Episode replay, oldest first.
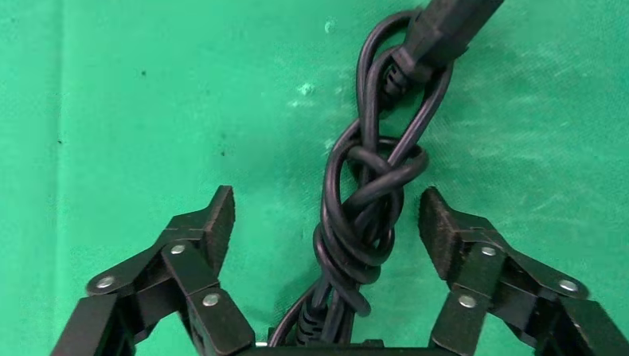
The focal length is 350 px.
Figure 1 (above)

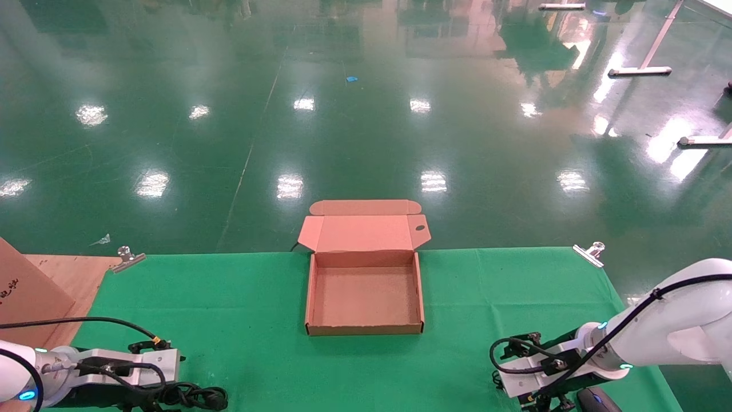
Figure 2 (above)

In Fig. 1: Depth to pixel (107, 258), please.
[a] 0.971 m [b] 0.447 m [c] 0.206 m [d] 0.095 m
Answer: c
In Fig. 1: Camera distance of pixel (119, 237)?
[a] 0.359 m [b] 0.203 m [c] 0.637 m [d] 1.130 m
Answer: b
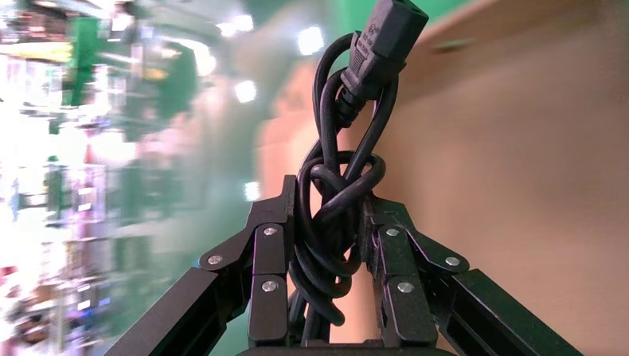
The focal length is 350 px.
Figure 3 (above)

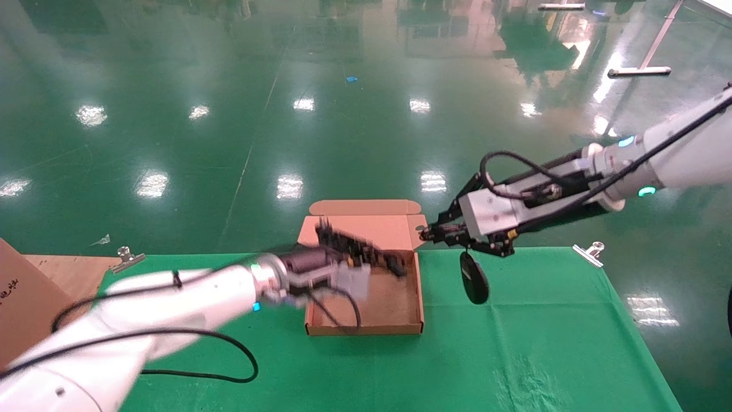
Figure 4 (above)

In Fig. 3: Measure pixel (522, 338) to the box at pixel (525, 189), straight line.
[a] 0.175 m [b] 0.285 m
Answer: a
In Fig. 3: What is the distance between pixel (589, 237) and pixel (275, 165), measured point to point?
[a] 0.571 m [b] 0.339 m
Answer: b
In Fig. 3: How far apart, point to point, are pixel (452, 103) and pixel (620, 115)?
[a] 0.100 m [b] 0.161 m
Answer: a
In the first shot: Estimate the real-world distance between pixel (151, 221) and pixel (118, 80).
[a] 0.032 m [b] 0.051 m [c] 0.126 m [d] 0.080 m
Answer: d
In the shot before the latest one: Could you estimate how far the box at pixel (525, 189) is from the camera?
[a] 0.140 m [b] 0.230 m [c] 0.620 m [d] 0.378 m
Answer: b
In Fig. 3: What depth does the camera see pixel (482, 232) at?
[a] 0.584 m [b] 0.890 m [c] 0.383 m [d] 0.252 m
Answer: d
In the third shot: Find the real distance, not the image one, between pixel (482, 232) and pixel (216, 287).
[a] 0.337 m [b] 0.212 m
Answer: b
